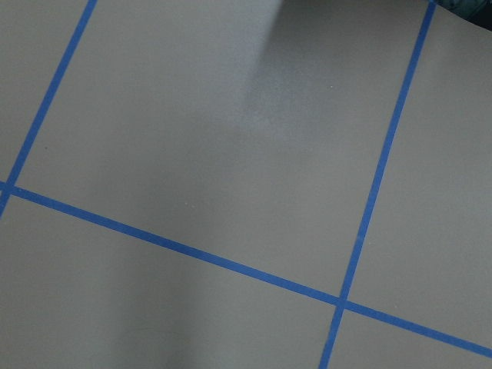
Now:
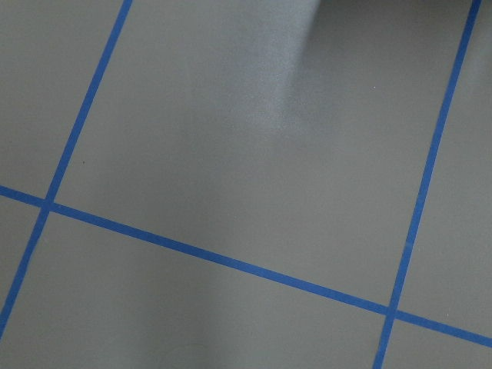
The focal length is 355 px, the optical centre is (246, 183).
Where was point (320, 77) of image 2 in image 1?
[281, 74]
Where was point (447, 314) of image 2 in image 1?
[395, 306]
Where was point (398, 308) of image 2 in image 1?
[348, 299]
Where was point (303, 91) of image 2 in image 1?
[263, 88]
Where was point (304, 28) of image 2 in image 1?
[266, 28]
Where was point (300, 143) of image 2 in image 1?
[259, 137]
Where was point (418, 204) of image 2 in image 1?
[370, 199]
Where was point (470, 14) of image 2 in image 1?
[426, 21]
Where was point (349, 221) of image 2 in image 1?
[303, 213]
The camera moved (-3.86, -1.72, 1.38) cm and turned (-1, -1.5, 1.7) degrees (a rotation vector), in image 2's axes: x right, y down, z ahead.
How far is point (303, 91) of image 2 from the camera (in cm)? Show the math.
Match in image 1: (263, 88)
Lens distortion: small
Without the rotation = (263, 88) rotated by (1, 1.5, -1.7) degrees = (269, 81)
Parallax in x = 269 - 303 = -34 px
Pixels from centre = 269 - 246 = 23 px
Depth = (focal length * move right - pixels from centre * move ahead) / parallax = (355 * (-3.86) - 23 * 1.38) / (-34) = (-1370.3 - 31.74) / (-34) = -1402.04 / (-34) = 41.2 cm
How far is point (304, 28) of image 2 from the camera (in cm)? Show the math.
Match in image 1: (266, 28)
Lens distortion: small
Without the rotation = (266, 28) rotated by (1, 1.5, -1.7) degrees = (271, 20)
Parallax in x = 271 - 304 = -33 px
Pixels from centre = 271 - 246 = 25 px
Depth = (focal length * move right - pixels from centre * move ahead) / parallax = (355 * (-3.86) - 25 * 1.38) / (-33) = (-1370.3 - 34.5) / (-33) = -1404.8 / (-33) = 42.6 cm
